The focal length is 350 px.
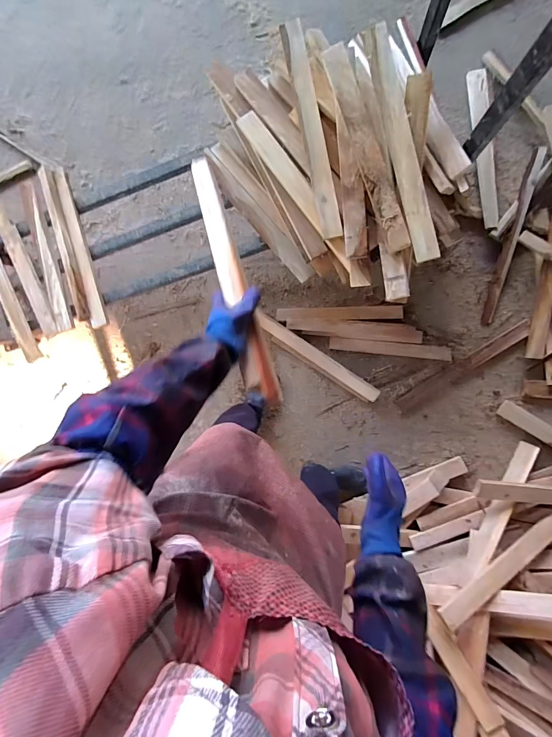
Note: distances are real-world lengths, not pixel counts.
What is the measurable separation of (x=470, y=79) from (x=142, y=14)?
1274 millimetres

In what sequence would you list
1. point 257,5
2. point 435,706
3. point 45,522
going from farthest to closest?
point 257,5
point 435,706
point 45,522

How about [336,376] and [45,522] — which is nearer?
[45,522]

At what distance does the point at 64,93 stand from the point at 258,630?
191.3 centimetres

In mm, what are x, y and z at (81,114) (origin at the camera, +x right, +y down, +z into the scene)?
(-774, -1008, 1384)

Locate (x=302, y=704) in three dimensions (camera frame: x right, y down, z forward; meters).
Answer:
(0.013, 0.166, 0.172)

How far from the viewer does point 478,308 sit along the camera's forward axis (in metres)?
1.158

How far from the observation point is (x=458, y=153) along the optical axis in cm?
84.0

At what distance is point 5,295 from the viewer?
123.8cm

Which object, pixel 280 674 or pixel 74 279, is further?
pixel 74 279

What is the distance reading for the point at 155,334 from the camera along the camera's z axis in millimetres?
1350

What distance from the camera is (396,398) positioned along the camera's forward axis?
1.231m

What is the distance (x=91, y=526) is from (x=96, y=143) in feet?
5.394

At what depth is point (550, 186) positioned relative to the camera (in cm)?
112.9

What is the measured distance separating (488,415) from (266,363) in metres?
0.982

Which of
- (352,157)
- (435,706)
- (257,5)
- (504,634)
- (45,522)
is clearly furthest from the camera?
(257,5)

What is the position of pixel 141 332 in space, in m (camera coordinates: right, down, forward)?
(-0.528, -0.141, 1.371)

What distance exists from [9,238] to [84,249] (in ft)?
0.927

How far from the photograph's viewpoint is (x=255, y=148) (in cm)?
97.4

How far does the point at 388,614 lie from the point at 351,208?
0.852m

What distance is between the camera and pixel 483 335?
1184 millimetres

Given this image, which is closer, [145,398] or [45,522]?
[45,522]

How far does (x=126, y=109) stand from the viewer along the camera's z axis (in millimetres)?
1359
